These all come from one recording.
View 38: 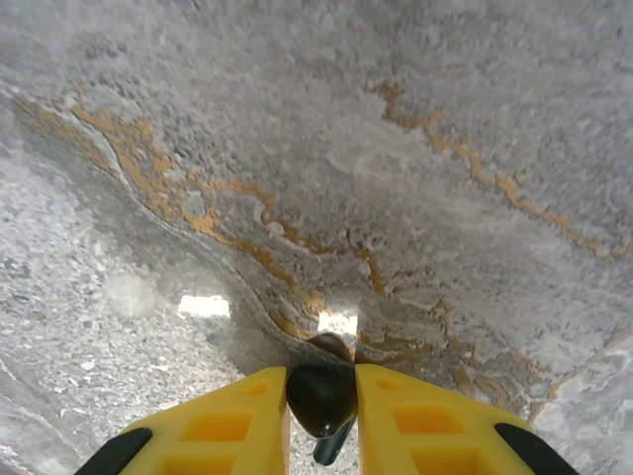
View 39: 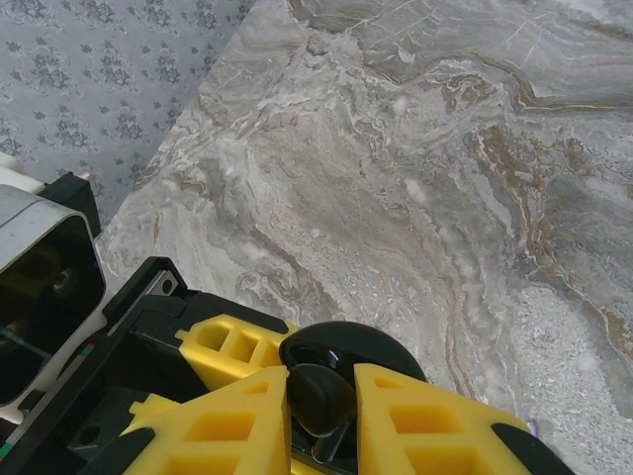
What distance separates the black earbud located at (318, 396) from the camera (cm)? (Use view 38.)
About 8.5cm
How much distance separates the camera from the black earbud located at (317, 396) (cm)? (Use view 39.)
About 8.5cm
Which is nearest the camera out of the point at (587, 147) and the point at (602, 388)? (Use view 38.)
The point at (587, 147)
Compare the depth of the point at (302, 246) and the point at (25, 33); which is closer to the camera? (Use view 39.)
The point at (302, 246)
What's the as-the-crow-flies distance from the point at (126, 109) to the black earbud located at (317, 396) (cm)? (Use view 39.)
About 66.9cm
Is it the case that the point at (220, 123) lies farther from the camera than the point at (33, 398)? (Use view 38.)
No
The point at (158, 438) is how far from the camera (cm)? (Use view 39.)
About 6.1cm
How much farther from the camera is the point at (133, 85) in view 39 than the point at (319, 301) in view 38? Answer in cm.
53.1cm
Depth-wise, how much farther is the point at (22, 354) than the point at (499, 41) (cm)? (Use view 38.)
About 3.6cm
